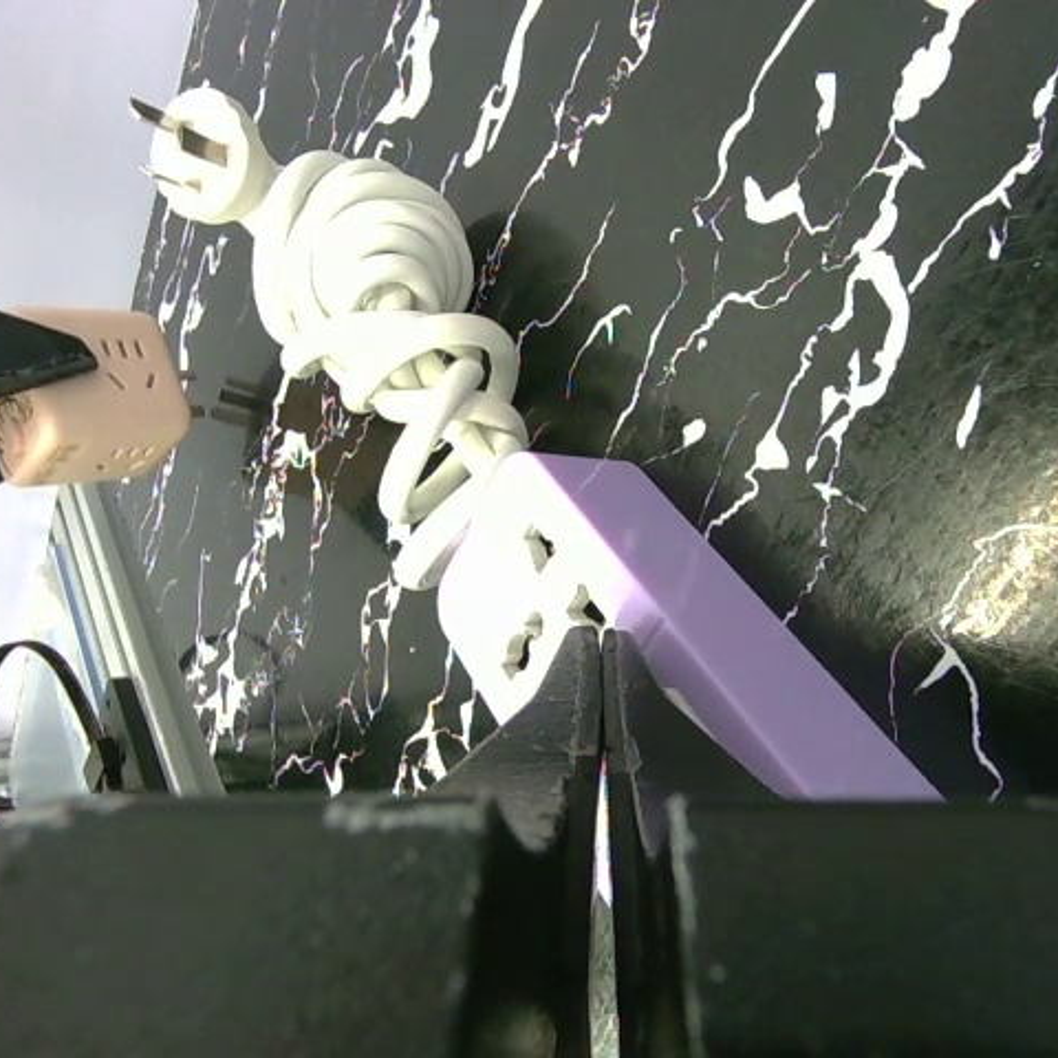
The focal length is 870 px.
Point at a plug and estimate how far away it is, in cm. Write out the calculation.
Location: (214, 170)
Edges: (193, 89), (225, 222)
Size in the image = √((225 − 193)² + (222 − 89)²) = 137 px
True size ≈ 3.6 cm
Depth = focal length × true size ÷ size in the image = 870 × 3.6 ÷ 137 = 22.9 cm
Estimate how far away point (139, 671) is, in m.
0.45
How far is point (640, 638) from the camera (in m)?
0.15
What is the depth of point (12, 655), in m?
0.64
